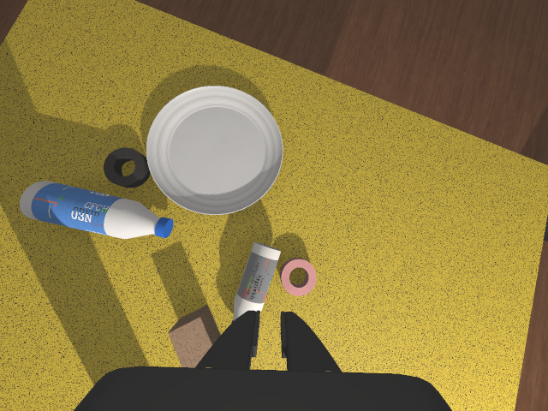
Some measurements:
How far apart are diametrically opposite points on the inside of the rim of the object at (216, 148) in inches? Approximately 8.7 inches
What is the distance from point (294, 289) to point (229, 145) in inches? Approximately 10.4 inches
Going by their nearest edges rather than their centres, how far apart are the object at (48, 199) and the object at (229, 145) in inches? Approximately 0.9 inches
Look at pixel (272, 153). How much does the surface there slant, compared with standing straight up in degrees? Approximately 67 deg
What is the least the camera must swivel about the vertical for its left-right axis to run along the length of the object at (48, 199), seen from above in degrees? Approximately 13 deg
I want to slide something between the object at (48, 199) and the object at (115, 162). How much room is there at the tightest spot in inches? Approximately 0.7 inches
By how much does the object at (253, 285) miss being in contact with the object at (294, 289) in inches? Approximately 0.5 inches
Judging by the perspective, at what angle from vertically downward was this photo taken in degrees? Approximately 8 deg
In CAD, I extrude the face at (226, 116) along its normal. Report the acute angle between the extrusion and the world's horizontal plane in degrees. Approximately 90 deg
